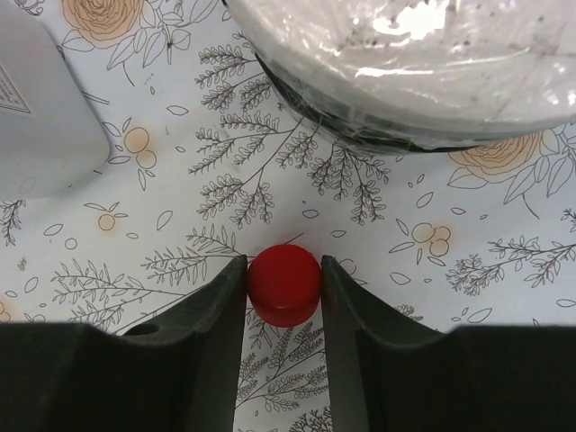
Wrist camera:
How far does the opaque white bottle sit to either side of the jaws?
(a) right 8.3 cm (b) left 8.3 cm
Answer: (b)
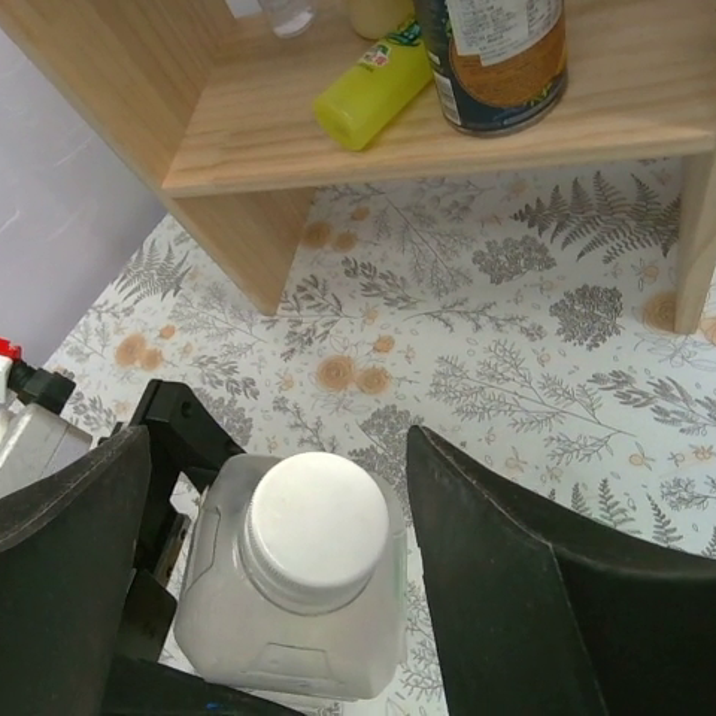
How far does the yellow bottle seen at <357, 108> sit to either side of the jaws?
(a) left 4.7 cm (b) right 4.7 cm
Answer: (b)
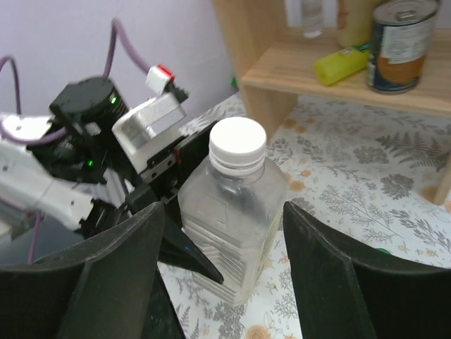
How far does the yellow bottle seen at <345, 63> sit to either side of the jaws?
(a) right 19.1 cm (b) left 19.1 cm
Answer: (a)
